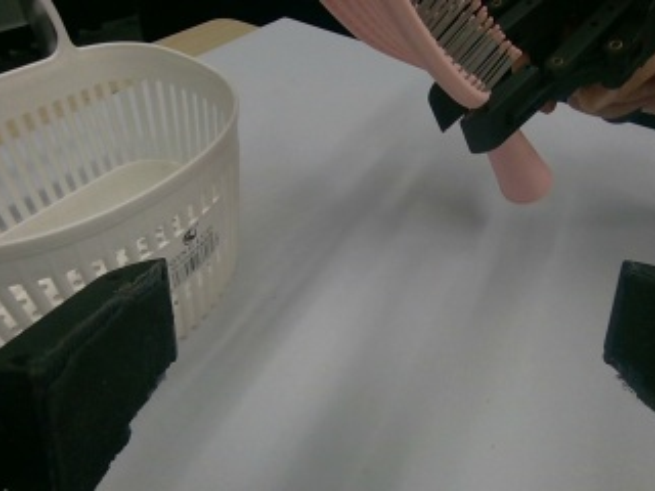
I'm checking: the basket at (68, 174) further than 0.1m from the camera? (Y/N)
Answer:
Y
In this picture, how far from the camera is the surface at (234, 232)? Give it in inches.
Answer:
9.3in
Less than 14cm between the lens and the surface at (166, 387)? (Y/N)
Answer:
N
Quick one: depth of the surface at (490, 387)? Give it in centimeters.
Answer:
22.7cm
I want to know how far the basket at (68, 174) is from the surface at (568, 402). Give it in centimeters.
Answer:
29.4cm
